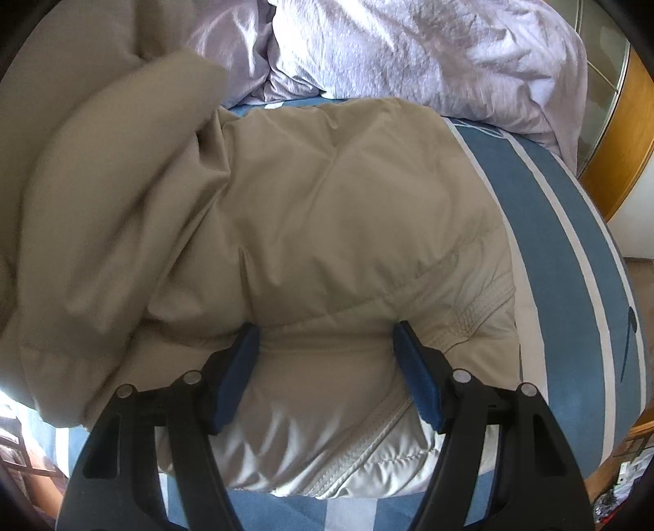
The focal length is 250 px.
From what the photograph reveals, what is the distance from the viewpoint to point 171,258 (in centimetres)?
9.5

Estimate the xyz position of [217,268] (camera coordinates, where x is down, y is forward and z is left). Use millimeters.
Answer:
(1, 102, 47)

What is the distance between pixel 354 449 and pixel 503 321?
0.100 metres

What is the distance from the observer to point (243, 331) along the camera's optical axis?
0.103m

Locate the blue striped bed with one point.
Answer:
(572, 262)

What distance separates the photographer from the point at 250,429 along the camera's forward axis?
0.094 meters

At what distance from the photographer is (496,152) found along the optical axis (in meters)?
0.263

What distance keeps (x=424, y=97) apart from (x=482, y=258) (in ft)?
0.985

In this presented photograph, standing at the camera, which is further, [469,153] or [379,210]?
[469,153]

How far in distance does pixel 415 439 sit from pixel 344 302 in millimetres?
76

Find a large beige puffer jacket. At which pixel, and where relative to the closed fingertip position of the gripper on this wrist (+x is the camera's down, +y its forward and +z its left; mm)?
(327, 229), offset (-53, -17, 0)

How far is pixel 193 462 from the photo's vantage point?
3.9 cm

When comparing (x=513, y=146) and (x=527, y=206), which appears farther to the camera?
(x=513, y=146)

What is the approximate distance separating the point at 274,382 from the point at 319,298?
0.147 feet

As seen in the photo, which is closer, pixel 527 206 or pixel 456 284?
pixel 456 284

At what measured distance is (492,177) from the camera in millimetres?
232

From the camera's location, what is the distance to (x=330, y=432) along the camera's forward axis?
0.095m

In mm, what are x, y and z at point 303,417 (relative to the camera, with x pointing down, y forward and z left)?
(67, 98, 10)

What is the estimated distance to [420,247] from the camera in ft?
0.358
